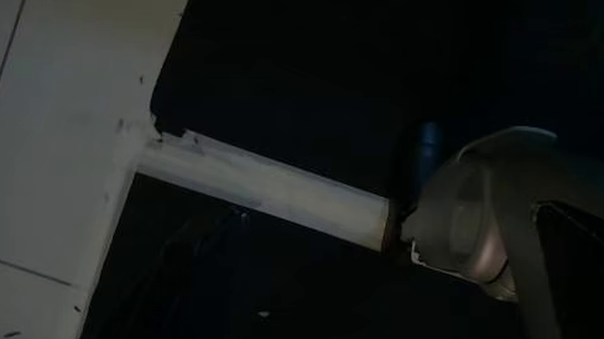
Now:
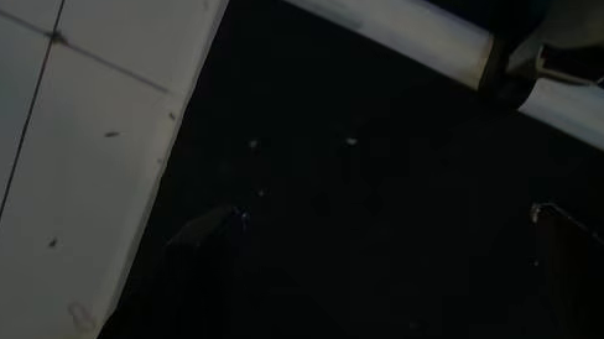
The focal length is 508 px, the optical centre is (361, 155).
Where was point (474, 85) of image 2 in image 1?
[377, 247]
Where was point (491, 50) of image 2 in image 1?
[388, 214]
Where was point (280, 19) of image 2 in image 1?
[180, 205]
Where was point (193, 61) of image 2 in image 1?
[96, 252]
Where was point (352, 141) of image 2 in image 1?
[264, 314]
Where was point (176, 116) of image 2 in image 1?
[81, 308]
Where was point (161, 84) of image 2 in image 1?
[64, 278]
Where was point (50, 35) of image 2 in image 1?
out of view
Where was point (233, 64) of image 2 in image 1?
[137, 252]
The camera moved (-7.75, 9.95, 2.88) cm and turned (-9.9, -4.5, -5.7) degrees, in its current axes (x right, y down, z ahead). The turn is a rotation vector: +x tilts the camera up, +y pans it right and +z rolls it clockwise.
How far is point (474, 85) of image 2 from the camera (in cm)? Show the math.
Same point in image 1: (377, 247)
Lens distortion: small
With the camera's turn undone = (377, 247) rotated by (9.9, 4.5, 5.7) degrees = (412, 162)
Disparity in y = 162 - 85 = 77 px
Pixels from centre = 162 - 155 = 7 px
Depth = (focal length * move down - pixels from centre * move ahead) / disparity = (508 * 9.95 - 7 * 2.88) / 77 = (5054.6 - 20.16) / 77 = 5034.44 / 77 = 65.4 cm
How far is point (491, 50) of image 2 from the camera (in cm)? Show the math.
Same point in image 1: (388, 214)
Lens distortion: small
With the camera's turn undone = (388, 214) rotated by (9.9, 4.5, 5.7) degrees = (426, 131)
Disparity in y = 131 - 50 = 81 px
Pixels from centre = 131 - 155 = -24 px
Depth = (focal length * move down - pixels from centre * move ahead) / disparity = (508 * 9.95 - (-24) * 2.88) / 81 = (5054.6 - (-69.12)) / 81 = 5123.72 / 81 = 63.3 cm
